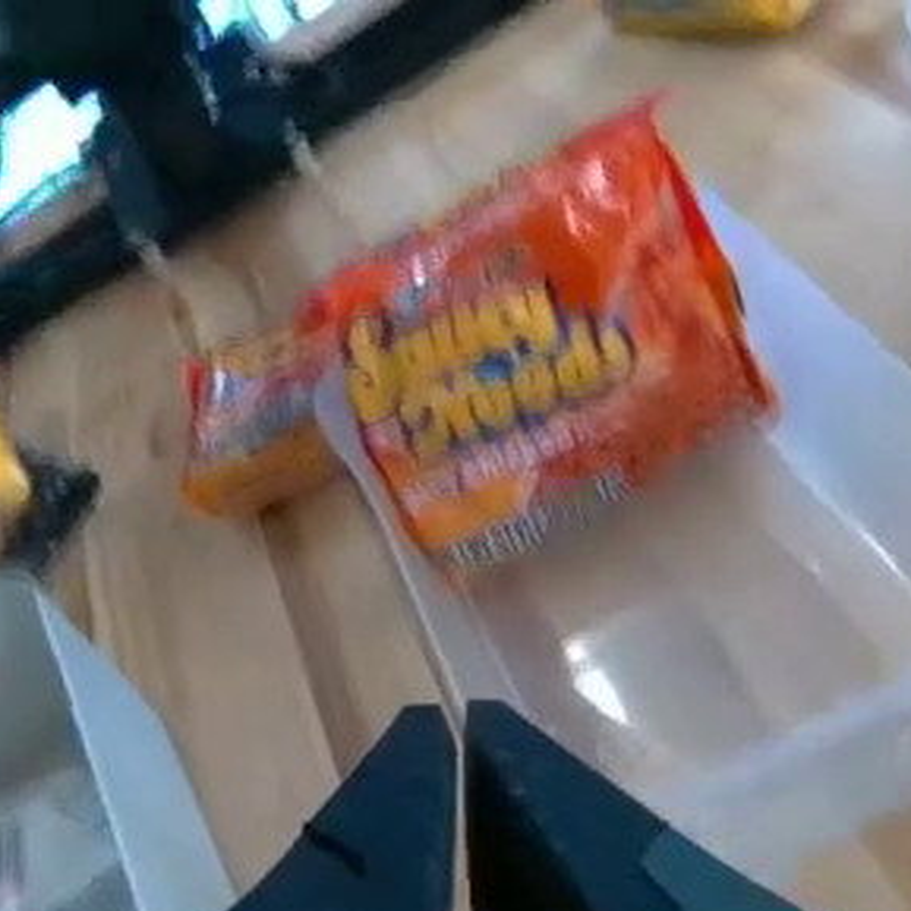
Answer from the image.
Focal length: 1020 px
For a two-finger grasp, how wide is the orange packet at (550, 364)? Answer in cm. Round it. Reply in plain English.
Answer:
I'd say 12 cm.
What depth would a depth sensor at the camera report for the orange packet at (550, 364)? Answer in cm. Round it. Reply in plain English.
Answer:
Somewhere near 31 cm.
